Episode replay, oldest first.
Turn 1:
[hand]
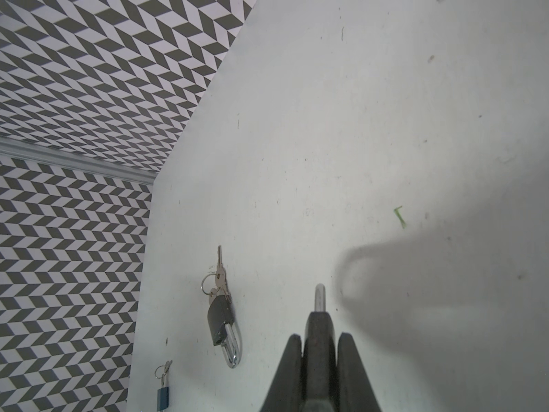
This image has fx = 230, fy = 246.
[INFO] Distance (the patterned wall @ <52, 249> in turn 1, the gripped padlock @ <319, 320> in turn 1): 82.0 cm
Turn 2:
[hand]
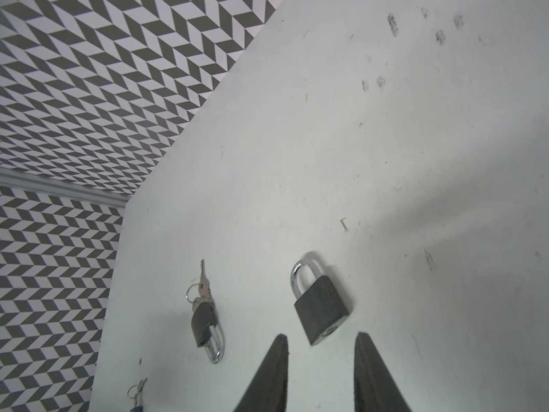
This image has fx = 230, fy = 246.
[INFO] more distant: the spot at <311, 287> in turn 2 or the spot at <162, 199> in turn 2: The spot at <162, 199> in turn 2
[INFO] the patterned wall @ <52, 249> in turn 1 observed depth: 68.3 cm
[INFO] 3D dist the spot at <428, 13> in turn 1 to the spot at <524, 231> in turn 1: 10.0 cm
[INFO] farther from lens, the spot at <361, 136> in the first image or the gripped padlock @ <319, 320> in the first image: The spot at <361, 136> in the first image
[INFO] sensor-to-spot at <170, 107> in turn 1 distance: 51.6 cm
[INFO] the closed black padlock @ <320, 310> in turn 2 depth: 13.9 cm
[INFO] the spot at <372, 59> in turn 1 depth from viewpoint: 12.3 cm
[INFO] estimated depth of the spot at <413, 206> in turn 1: 8.9 cm
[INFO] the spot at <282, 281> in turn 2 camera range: 18.8 cm
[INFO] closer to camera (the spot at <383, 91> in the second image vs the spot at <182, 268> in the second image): The spot at <383, 91> in the second image
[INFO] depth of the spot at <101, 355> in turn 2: 62.6 cm
